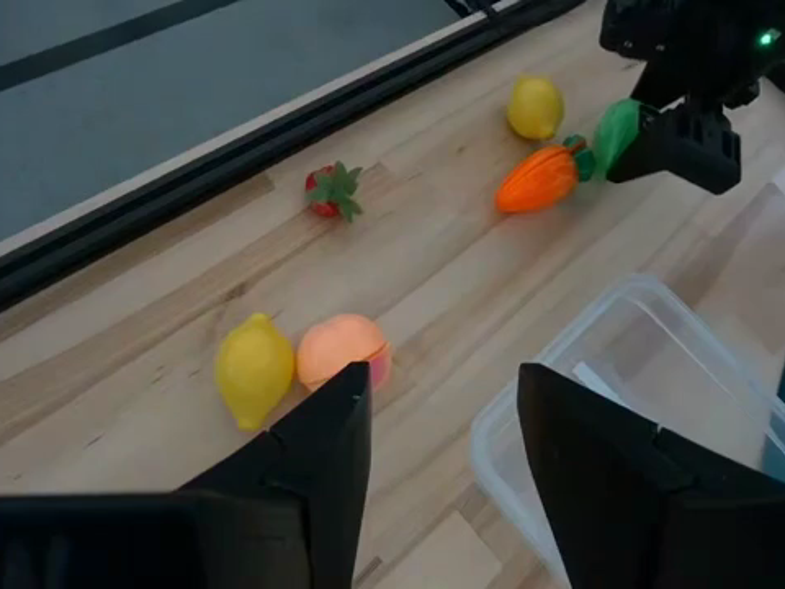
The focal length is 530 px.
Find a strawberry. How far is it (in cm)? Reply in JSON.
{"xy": [334, 190], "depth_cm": 34.7}
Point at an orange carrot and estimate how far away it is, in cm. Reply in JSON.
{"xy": [537, 177], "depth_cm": 38.1}
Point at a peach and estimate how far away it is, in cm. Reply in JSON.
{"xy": [344, 347], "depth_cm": 28.8}
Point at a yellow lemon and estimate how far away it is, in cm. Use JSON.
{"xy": [252, 368], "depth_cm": 27.9}
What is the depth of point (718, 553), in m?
0.050
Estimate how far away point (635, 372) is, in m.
0.372
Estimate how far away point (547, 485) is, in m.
0.092
